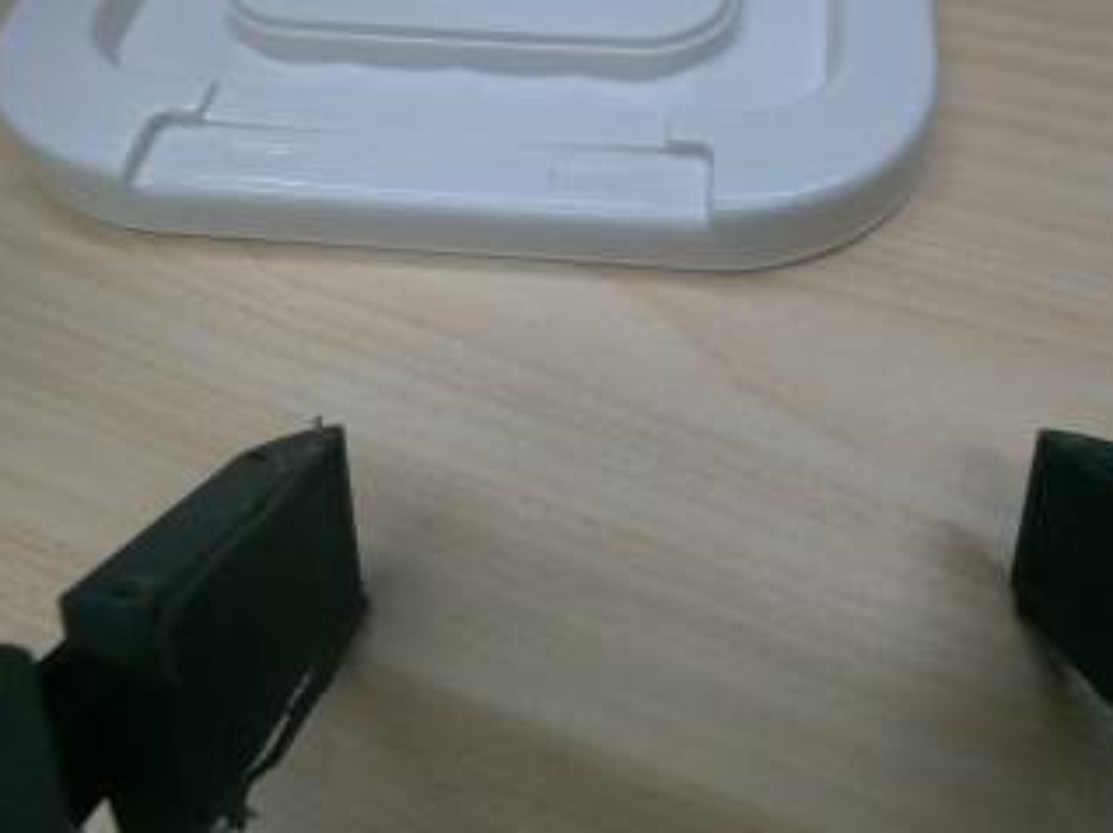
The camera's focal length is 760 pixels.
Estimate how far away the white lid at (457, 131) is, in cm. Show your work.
True size ≈ 14.8 cm
Opposite edges: (15, 131), (925, 131)
Size in the image = 925 − 15 = 910 px
Depth = focal length × true size / size in the image = 760 × 14.8 / 910 = 12.4 cm
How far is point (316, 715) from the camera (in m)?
0.09
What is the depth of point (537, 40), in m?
0.14
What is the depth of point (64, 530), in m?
0.10
